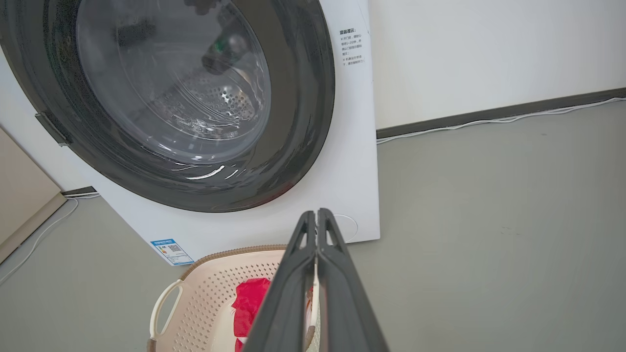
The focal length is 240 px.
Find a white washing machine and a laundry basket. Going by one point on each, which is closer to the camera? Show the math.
White washing machine: pixel (201, 97), depth ≈ 44.6 cm
Laundry basket: pixel (196, 331), depth ≈ 50.5 cm
Depths: 44.6 < 50.5
Closer: white washing machine
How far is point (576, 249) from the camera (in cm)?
49.2
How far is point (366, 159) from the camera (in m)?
0.48
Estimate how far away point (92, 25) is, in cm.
35.2
